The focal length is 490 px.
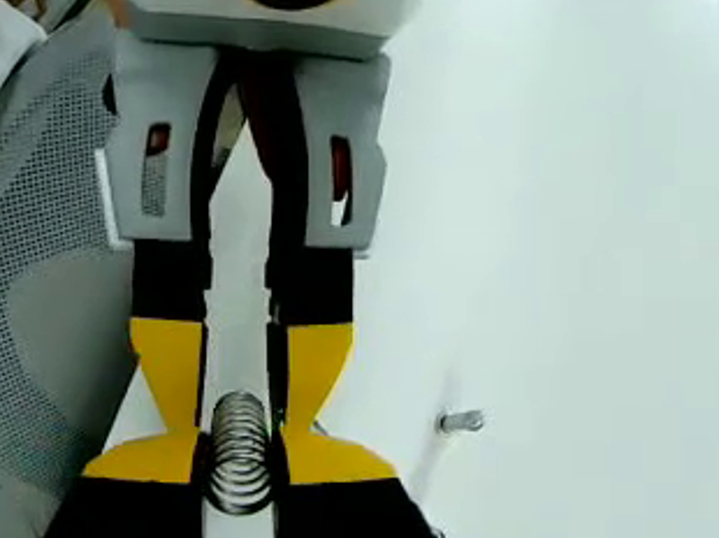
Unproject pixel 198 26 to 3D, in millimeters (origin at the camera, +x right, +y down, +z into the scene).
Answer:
(-41, -64, 112)

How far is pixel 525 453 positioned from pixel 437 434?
0.216 ft

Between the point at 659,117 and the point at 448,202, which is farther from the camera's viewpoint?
the point at 659,117

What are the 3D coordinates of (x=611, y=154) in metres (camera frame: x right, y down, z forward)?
(0.231, -0.091, 0.390)

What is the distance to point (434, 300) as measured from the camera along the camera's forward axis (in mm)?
337

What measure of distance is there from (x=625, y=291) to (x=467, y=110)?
198mm

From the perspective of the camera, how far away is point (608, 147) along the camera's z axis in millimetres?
392

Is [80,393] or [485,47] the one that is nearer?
[80,393]

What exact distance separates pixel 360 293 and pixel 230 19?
24.0cm

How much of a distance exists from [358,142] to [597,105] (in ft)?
1.199

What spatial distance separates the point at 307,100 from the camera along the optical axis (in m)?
0.139

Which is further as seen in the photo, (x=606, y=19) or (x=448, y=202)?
(x=606, y=19)

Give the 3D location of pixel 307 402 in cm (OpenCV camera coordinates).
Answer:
(-1.5, 4.1, 14.7)

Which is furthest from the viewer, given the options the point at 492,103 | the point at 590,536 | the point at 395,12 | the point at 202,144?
the point at 492,103

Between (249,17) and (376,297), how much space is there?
243 millimetres

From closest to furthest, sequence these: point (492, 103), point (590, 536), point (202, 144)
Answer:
1. point (202, 144)
2. point (590, 536)
3. point (492, 103)

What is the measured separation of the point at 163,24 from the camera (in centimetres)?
10.9

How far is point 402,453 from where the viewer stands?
0.990 ft

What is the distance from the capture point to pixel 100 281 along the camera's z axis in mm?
306

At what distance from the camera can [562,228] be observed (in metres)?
0.362

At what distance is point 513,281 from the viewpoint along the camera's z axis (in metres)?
0.345

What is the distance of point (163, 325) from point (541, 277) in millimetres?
290

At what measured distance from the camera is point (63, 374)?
0.291m
